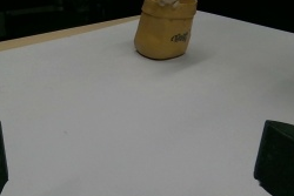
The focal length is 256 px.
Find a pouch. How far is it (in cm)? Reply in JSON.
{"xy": [165, 26], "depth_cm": 34.7}
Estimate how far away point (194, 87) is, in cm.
31.7
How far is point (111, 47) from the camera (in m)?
0.412
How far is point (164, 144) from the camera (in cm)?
22.6
